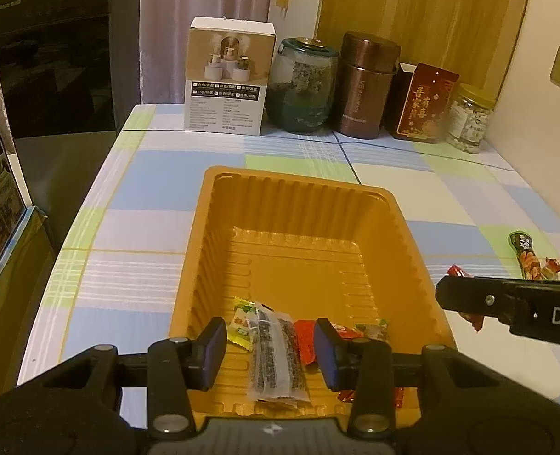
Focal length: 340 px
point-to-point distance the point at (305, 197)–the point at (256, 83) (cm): 24.6
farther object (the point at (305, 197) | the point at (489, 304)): point at (305, 197)
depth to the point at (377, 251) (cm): 36.2
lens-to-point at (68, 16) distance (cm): 51.0
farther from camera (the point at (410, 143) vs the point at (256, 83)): point at (410, 143)
